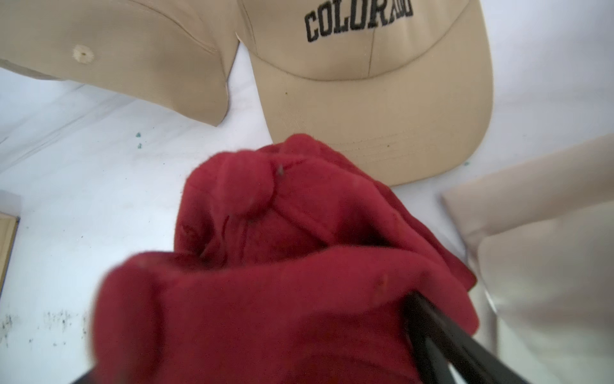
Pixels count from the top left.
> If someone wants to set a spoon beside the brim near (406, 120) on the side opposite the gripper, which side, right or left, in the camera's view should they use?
right
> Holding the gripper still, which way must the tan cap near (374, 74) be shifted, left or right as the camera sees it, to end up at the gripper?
left
